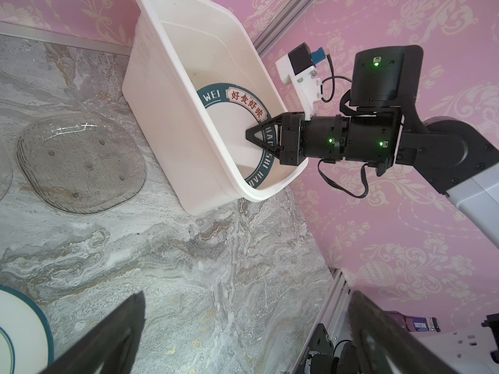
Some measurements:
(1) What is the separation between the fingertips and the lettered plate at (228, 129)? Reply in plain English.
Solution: I'd put it at 29.6 cm.
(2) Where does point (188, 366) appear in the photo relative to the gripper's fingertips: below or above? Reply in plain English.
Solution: In the photo, point (188, 366) is below the gripper's fingertips.
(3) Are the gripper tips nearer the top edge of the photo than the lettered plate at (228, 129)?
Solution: No.
